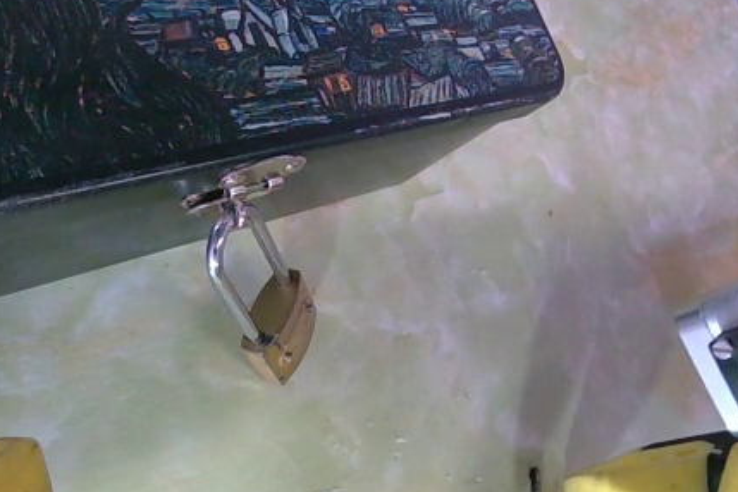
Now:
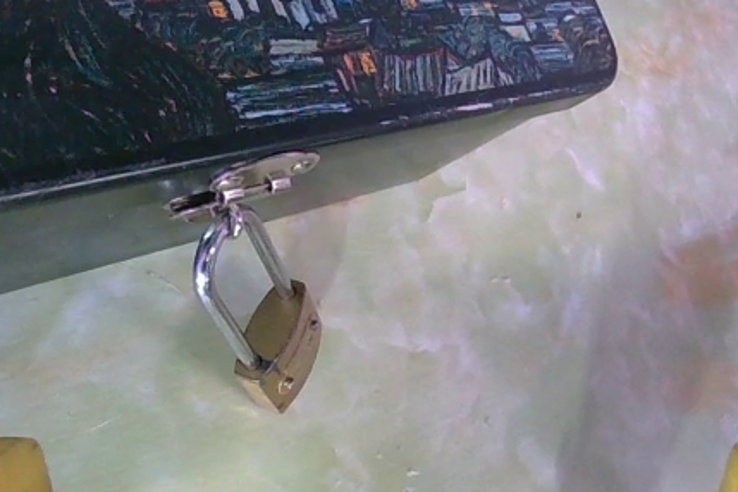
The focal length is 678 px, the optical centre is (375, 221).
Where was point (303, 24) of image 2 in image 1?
[290, 54]
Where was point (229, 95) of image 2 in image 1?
[233, 111]
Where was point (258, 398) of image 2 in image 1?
[262, 370]
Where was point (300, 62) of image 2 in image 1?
[288, 84]
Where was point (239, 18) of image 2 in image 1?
[239, 50]
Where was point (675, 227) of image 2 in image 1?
[643, 223]
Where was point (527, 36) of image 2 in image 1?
[481, 56]
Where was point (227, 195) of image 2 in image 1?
[233, 191]
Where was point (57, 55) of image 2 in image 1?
[101, 84]
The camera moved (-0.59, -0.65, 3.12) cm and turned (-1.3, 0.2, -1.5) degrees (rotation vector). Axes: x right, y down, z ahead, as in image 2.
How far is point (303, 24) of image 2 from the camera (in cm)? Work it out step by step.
In image 1: (290, 54)
Lens distortion: small
Without the rotation = (290, 54) rotated by (1.3, -0.2, 1.5) degrees = (292, 35)
Shift in x = 292 - 303 = -11 px
Pixels from centre = 292 - 375 = -83 px
Depth = (focal length × move right - pixels from centre × move ahead) / shift = (678 × (-0.59) - (-83) × 3.12) / (-11) = (-400.02 - (-258.96)) / (-11) = -141.06 / (-11) = 12.8 cm
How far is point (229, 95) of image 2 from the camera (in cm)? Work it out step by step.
In image 1: (233, 111)
Lens distortion: small
Without the rotation = (233, 111) rotated by (1.3, -0.2, 1.5) degrees = (233, 91)
Shift in x = 233 - 229 = 4 px, too small to triangulate
Estimated depth ≈ 11.7 cm
